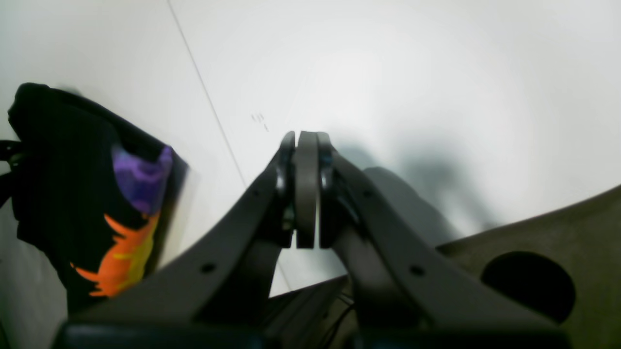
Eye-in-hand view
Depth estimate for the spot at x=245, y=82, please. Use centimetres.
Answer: 19.9
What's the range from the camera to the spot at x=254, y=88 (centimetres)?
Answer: 19.6
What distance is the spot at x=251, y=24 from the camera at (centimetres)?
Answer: 19.4
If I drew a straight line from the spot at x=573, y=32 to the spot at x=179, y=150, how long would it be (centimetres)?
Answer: 26.9
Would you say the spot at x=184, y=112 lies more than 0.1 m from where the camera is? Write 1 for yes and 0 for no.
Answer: 1
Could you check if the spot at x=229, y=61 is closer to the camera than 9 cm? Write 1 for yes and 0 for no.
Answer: 0
